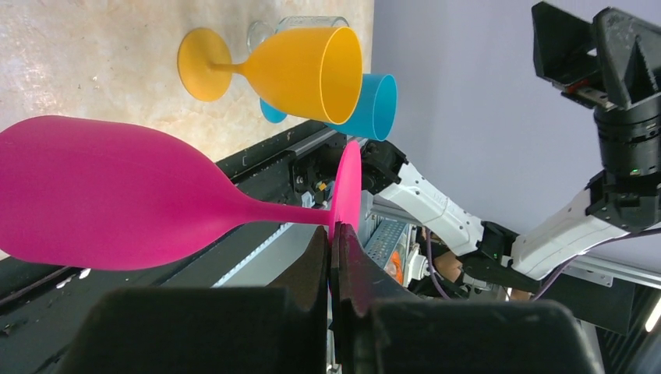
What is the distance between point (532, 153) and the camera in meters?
0.748

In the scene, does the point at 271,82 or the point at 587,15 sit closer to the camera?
the point at 271,82

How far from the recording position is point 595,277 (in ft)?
2.814

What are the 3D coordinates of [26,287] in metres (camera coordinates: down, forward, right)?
(0.079, 0.262, -0.243)

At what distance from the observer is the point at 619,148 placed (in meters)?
0.359

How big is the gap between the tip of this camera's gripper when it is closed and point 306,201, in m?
0.474

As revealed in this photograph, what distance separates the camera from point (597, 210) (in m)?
0.419

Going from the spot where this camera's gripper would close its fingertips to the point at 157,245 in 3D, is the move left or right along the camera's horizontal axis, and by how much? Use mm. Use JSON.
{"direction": "left", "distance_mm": 81}

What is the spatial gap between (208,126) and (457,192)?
0.676 metres

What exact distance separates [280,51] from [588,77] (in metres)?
0.313

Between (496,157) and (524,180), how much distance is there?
0.084 metres

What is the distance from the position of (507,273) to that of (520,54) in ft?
1.456

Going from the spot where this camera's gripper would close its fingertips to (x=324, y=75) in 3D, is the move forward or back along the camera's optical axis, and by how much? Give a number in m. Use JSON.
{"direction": "forward", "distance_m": 0.175}

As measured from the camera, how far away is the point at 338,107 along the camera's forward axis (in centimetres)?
32.2

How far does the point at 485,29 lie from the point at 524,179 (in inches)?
13.62

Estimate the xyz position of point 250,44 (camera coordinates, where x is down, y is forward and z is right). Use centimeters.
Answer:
(-17.5, 41.0, -10.5)

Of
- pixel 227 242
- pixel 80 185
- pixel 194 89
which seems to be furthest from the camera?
pixel 227 242

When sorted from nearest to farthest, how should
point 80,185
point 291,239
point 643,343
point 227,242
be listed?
point 80,185 < point 227,242 < point 291,239 < point 643,343

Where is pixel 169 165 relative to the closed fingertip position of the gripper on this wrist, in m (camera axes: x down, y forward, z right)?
(-0.029, 0.007, -0.077)

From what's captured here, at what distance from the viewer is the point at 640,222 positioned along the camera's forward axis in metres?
0.389

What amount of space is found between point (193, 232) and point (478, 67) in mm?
743

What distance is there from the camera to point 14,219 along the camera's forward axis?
0.451ft

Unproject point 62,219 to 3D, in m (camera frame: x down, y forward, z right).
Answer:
(0.014, 0.140, -0.115)

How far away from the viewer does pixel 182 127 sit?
1.159 feet

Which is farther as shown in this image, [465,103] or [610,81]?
[465,103]

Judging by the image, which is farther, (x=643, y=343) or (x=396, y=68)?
(x=643, y=343)

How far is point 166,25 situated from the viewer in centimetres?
31.2
